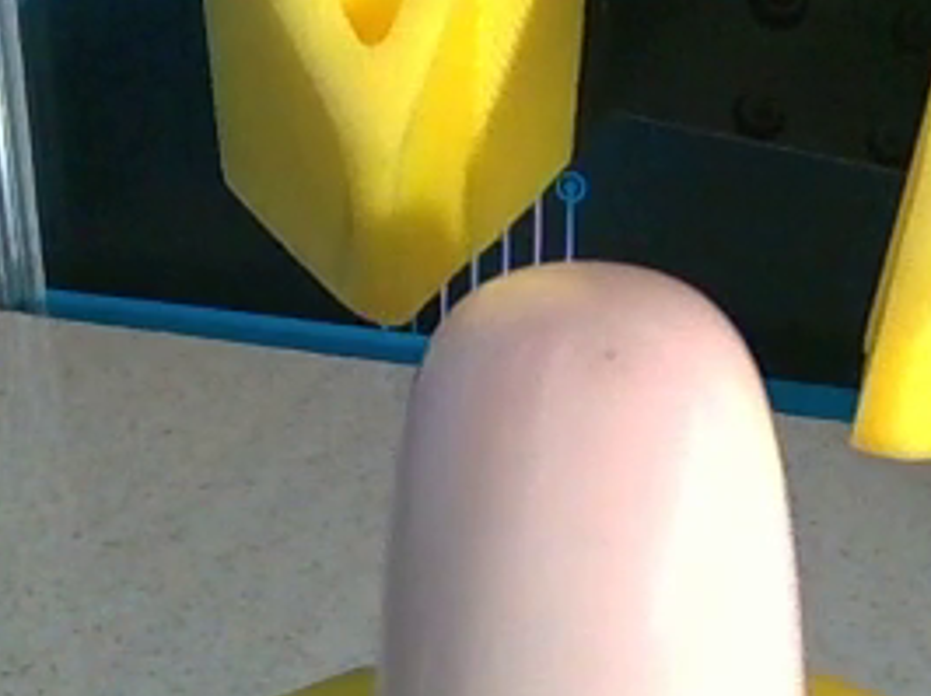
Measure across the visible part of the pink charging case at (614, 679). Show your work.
Actual size: about 1.9 cm
Edge pixels: (380, 670), (807, 688)
Size in pixels = sqrt((807 - 380)^2 + (688 - 670)^2) = 427 px
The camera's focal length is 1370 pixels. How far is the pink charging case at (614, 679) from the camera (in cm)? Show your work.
Distance = focal length * actual size / size in pixels = 1370 * 1.9 / 427 = 6.1 cm
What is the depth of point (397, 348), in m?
0.771
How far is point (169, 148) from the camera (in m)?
0.808
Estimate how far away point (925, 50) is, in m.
0.149
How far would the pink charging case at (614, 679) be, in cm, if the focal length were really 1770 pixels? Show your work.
Distance = focal length * actual size / size in pixels = 1770 * 1.9 / 427 = 7.9 cm
